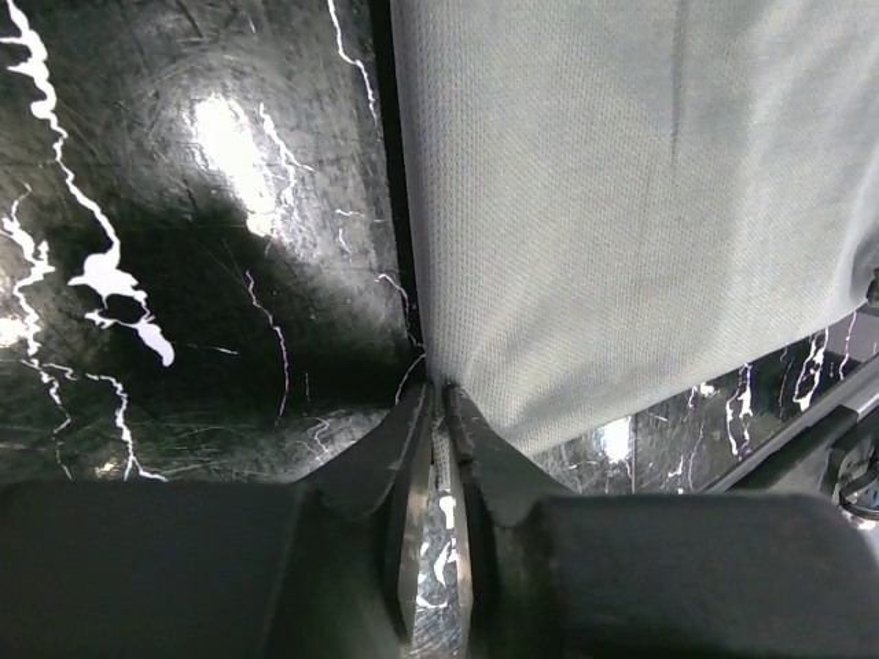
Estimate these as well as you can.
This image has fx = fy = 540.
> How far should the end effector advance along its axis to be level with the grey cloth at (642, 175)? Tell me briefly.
The approach depth from the fingertips to the grey cloth at (642, 175) is about 54 mm.
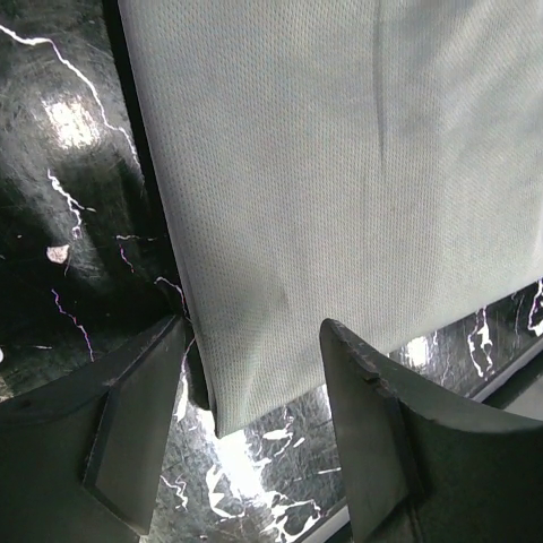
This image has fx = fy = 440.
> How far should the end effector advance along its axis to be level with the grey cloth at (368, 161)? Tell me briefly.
The approach depth from the fingertips to the grey cloth at (368, 161) is about 51 mm.
